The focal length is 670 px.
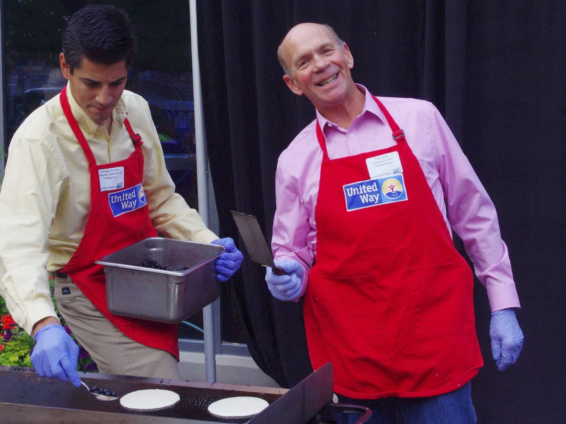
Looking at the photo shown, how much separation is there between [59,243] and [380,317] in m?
1.02

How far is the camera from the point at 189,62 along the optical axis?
3729 millimetres

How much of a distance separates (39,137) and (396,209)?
3.56ft

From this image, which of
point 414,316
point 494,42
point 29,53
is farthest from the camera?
point 29,53

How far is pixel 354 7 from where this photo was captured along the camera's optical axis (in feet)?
9.87

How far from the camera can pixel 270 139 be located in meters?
3.15

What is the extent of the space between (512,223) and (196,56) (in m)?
1.61

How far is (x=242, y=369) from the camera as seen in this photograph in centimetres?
376

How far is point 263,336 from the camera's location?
133 inches

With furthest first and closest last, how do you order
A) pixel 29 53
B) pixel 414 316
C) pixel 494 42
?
pixel 29 53 > pixel 494 42 > pixel 414 316

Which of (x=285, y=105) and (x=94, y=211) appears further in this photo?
(x=285, y=105)

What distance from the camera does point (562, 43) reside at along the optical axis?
9.11 feet

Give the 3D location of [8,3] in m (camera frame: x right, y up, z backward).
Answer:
(-1.67, 1.27, -4.03)

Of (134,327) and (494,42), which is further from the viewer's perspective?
(494,42)

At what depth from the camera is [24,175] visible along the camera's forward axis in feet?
6.31

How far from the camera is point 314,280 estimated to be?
2.13 m

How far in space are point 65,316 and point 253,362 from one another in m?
1.72

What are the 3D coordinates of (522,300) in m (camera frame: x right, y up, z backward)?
(1.04, -0.39, -2.96)

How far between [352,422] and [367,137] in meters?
0.94

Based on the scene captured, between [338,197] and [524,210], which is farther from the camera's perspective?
[524,210]

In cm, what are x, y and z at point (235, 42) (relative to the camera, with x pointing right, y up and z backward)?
(-22, 80, -316)

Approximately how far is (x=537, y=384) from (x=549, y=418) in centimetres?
16

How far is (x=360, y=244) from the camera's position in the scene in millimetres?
1987
